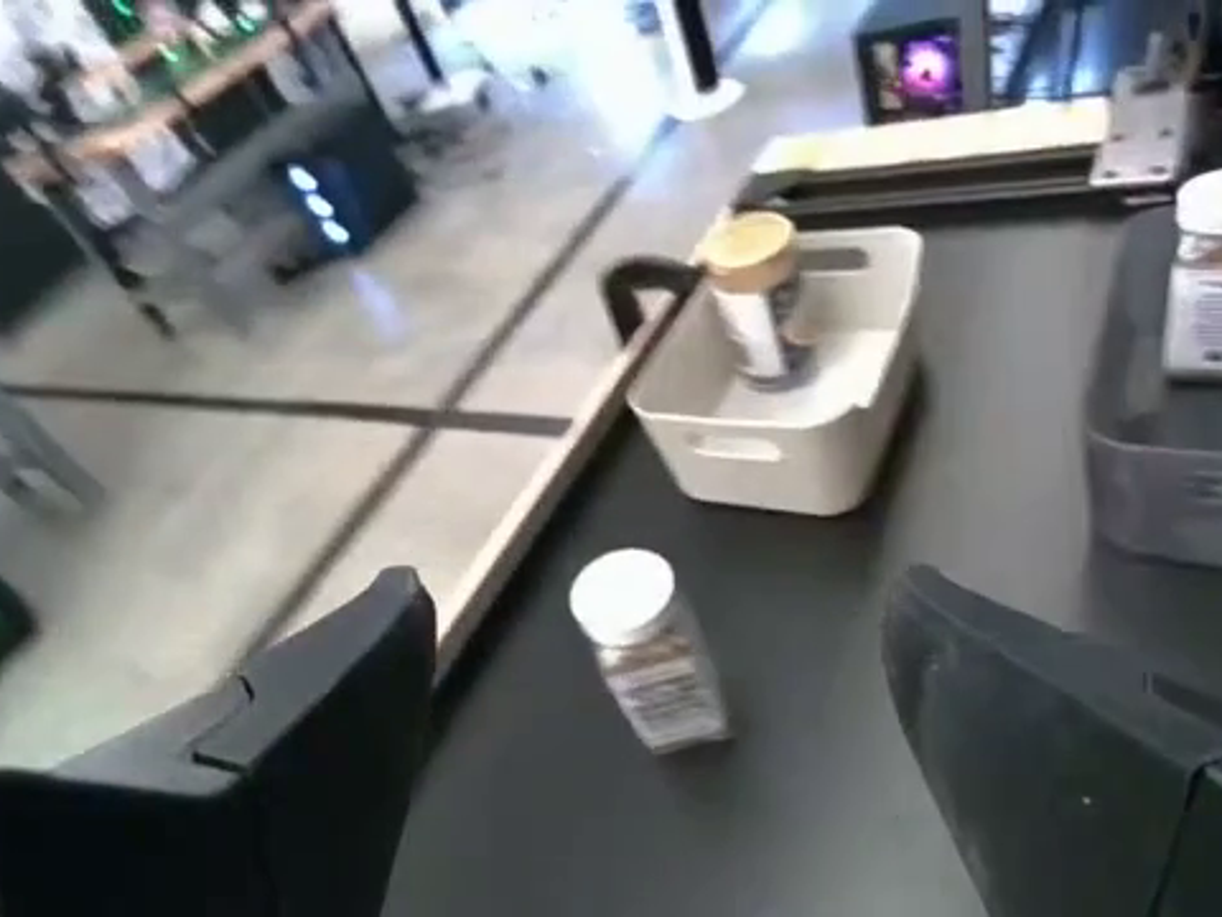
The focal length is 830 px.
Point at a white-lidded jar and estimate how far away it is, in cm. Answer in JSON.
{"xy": [632, 612], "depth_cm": 40.3}
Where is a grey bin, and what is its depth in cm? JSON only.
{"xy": [1187, 505], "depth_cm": 40.9}
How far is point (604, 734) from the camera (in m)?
0.49
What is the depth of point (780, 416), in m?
0.61
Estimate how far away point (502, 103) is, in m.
4.42
